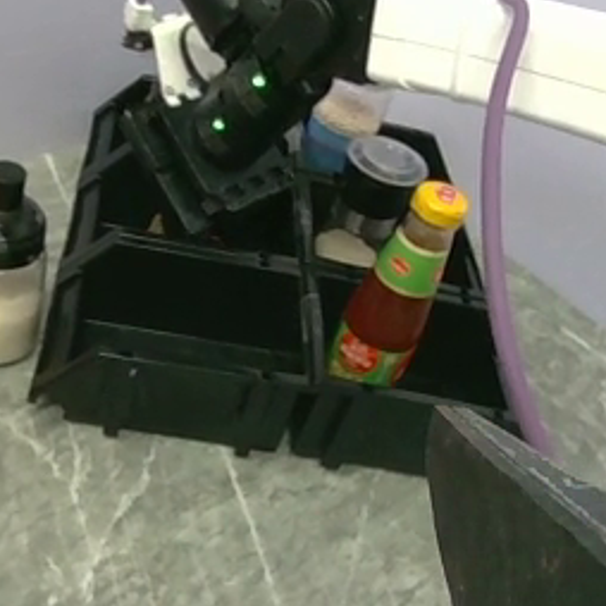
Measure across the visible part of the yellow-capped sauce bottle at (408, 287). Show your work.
Physical size ≈ 4.3 cm
Edges: (370, 271), (433, 298)
Size in the image = √((433 − 370)² + (298 − 271)²) = 69 px
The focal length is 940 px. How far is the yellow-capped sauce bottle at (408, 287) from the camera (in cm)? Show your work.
Distance from the camera = focal length × physical size / size in the image = 940 × 4.3 / 69 = 58.6 cm
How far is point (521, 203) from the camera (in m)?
0.89
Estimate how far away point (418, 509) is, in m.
0.63
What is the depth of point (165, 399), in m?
0.60
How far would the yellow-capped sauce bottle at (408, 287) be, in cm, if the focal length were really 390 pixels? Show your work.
Distance from the camera = focal length × physical size / size in the image = 390 × 4.3 / 69 = 24.3 cm
